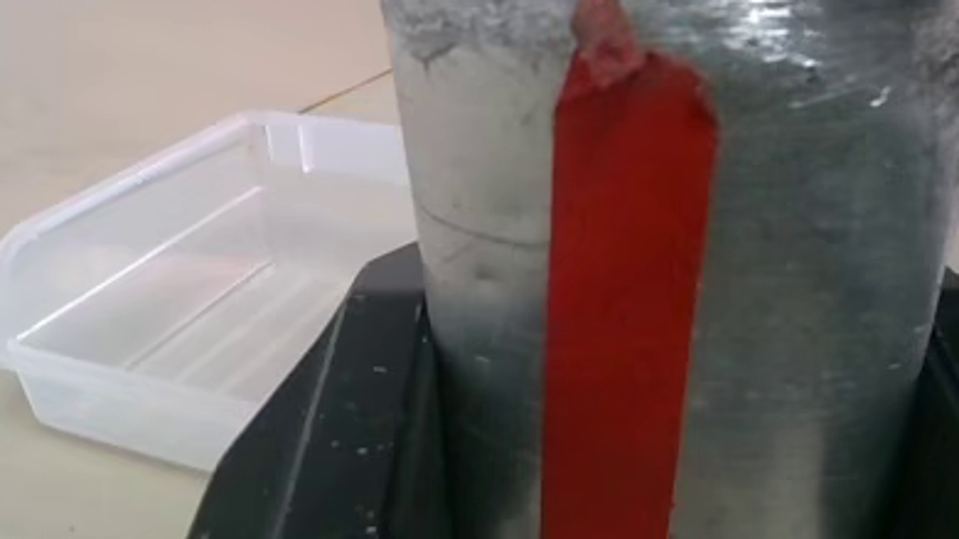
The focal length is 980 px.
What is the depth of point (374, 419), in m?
0.066
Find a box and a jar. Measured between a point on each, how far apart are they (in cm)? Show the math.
Box: at (195, 286), depth ~ 26.8 cm
Jar: at (687, 326), depth ~ 6.1 cm
Gap across the image ~ 10.9 cm
Depth gap = 26.8 - 6.1 = 20.7 cm
Total distance = sqrt(gap across the image**2 + depth gap**2) = sqrt(10.9**2 + 20.7**2) = 23.4 cm
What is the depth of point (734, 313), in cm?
6.1
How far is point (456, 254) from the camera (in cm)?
6.8
